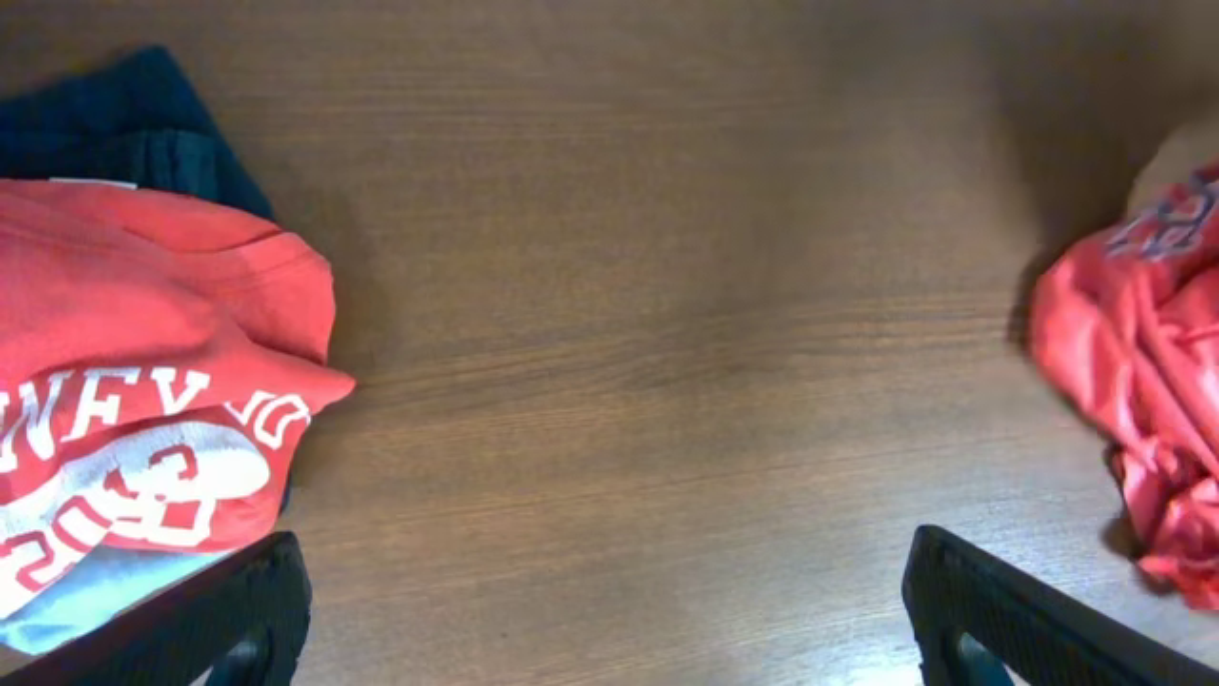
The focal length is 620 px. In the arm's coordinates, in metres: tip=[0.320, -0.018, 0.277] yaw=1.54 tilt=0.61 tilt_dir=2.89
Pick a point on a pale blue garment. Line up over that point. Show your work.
Pale blue garment: pixel (46, 610)
Where the gripper would land: (538, 465)
Error right in the image ~ -0.208 m
Error up in the image ~ -0.056 m
Image right, in the arm's axes = (cos(yaw), sin(yaw)) = (cos(1.54), sin(1.54)) = (0.031, 1.000)
Image up, in the arm's axes = (-sin(yaw), cos(yaw)) = (-1.000, 0.031)
Move = error right * image right + error up * image up = -0.208 * (0.031, 1.000) + (-0.056) * (-1.000, 0.031) = (0.050, -0.210) m
New position = tip + move = (0.320, -0.018) + (0.050, -0.210) = (0.370, -0.228) m
Length of the move = sqrt(0.050**2 + (-0.210)**2) = 0.216 m
Already lined up (within 0.02 m)? 0.216 >= 0.02, so no
